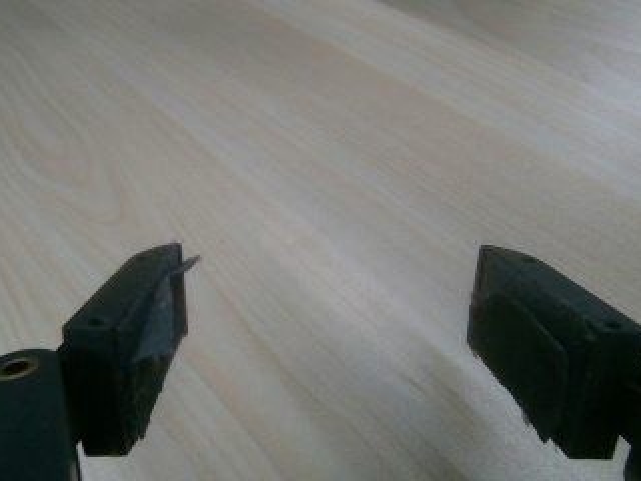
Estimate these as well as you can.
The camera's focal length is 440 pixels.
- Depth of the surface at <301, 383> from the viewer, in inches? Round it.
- Somewhere near 5 in.
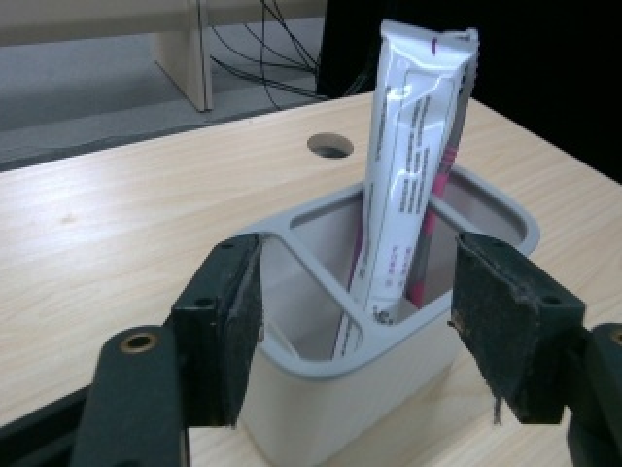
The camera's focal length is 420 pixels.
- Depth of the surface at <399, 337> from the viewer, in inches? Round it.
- Somewhere near 6 in.
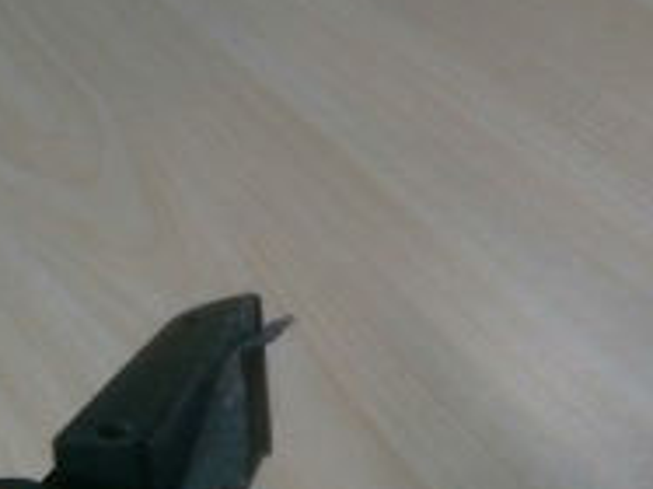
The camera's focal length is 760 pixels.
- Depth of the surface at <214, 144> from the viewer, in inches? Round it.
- Somewhere near 8 in.
